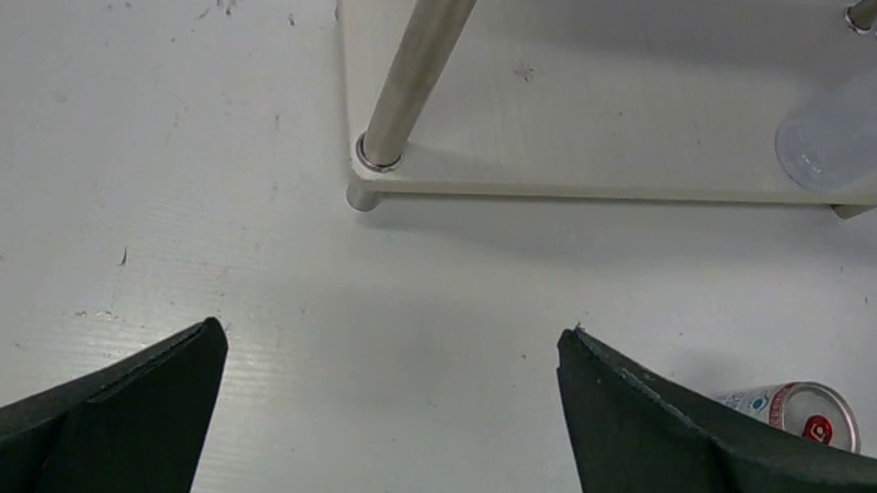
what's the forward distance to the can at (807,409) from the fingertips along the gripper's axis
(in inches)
about 2.4 inches
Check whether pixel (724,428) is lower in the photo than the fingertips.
yes
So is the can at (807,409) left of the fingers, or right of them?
right
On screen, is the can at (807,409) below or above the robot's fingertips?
below
